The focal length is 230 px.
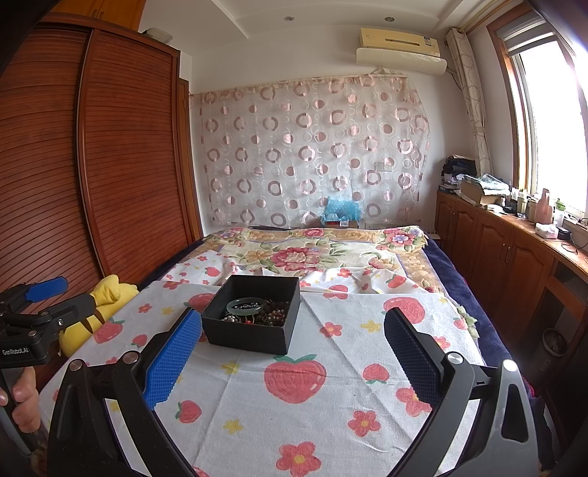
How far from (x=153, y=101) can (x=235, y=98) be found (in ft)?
3.874

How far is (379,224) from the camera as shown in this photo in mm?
2070

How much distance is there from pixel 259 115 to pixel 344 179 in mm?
1036

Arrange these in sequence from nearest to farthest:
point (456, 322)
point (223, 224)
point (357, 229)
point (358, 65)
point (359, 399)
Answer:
point (359, 399) < point (456, 322) < point (357, 229) < point (358, 65) < point (223, 224)

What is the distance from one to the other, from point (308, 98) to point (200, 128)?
1.155 meters

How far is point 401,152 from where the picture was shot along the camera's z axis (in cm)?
178.4

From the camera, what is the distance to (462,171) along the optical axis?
151.2cm

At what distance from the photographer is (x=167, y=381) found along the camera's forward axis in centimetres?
6.8

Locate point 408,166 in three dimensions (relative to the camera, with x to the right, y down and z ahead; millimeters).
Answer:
(1075, -753, 1820)

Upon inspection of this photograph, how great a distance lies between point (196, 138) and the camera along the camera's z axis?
2.055m

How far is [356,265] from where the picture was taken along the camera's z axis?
3.580 feet

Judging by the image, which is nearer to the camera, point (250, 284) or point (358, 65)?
point (250, 284)

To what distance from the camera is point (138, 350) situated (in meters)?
0.287

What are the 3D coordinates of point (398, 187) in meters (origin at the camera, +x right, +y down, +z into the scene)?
(0.992, -0.563, 1.917)

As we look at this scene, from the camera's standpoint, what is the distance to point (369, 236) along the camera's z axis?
1.377 m

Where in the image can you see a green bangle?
[247,305]

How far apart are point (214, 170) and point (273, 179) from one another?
0.655m

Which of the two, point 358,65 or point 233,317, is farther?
point 358,65
